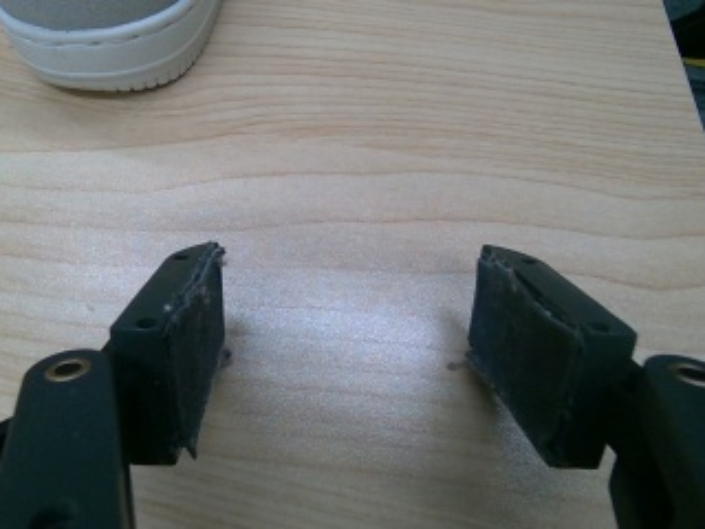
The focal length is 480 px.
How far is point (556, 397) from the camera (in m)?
0.068
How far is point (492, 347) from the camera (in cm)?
8.6
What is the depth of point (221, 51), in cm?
15.6
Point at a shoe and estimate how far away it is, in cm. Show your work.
Pixel: (98, 45)
Edge pixels: (14, 45), (203, 45)
Apparent span = 203 − 14 = 189 px
True span ≈ 5.2 cm
Depth = focal length × true span ÷ apparent span = 480 × 5.2 ÷ 189 = 13.2 cm
